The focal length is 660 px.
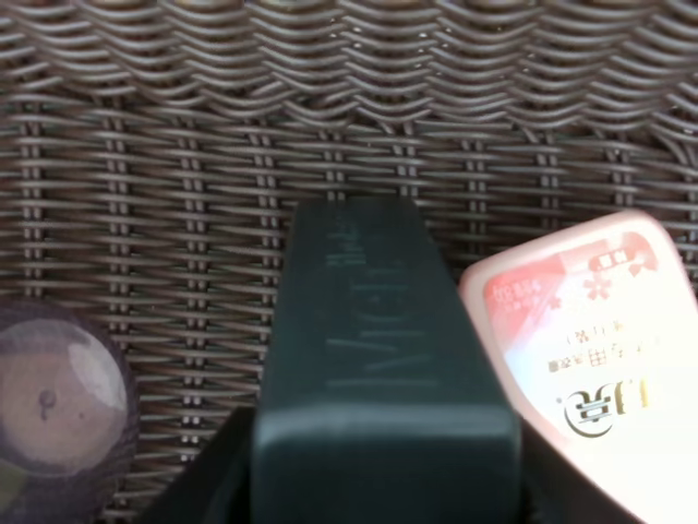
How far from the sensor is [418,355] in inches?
3.56

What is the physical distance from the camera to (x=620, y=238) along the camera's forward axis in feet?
0.514

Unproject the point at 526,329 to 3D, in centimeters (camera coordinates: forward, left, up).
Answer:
(15.7, -4.2, -1.6)

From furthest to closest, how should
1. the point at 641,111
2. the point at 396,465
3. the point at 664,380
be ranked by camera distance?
the point at 641,111
the point at 664,380
the point at 396,465

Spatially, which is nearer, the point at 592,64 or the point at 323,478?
the point at 323,478

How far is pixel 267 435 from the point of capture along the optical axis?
3.06 inches

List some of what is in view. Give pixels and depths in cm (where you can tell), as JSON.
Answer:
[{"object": "dark pump bottle", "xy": [370, 329], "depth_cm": 9.8}, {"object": "pink bottle", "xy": [588, 372], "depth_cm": 15.6}, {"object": "mauve cup", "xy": [60, 419]}]

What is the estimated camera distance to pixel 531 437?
0.088 m

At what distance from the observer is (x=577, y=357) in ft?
0.511

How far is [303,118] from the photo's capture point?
0.188 meters

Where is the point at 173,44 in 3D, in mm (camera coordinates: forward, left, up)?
(166, 43, 53)

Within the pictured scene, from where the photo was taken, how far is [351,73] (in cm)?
17.2

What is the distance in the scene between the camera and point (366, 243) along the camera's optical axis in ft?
0.447

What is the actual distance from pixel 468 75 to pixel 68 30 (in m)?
0.100

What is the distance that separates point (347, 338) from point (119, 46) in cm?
11.3

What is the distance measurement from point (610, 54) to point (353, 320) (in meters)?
0.103

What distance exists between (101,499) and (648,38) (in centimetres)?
18.8

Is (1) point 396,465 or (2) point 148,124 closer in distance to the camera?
(1) point 396,465
